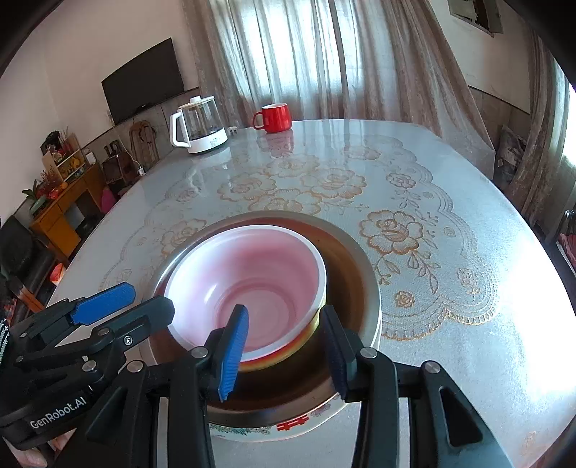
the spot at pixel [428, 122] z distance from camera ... 112 cm
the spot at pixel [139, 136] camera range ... 169 cm
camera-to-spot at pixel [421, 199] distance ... 29 cm
